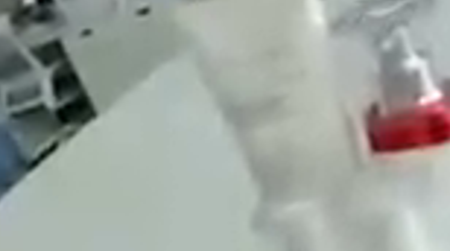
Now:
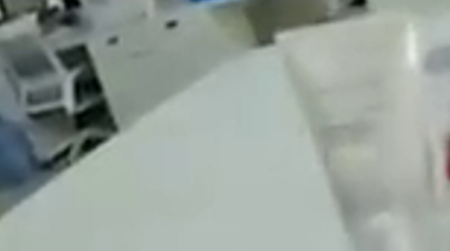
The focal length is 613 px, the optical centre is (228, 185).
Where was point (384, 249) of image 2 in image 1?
[303, 238]
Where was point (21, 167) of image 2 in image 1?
[9, 169]
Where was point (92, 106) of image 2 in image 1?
[72, 101]
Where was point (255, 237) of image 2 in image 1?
[212, 224]
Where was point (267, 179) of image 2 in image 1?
[226, 161]
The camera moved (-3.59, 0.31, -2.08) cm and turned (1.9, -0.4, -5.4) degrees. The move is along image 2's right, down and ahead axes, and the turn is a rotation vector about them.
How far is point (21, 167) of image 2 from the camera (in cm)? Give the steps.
Match in image 1: (9, 169)
Lens distortion: too large to triangulate
Depth ≈ 369.5 cm
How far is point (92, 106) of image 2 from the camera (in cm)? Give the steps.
Match in image 1: (72, 101)
Lens distortion: too large to triangulate
Depth ≈ 372.2 cm
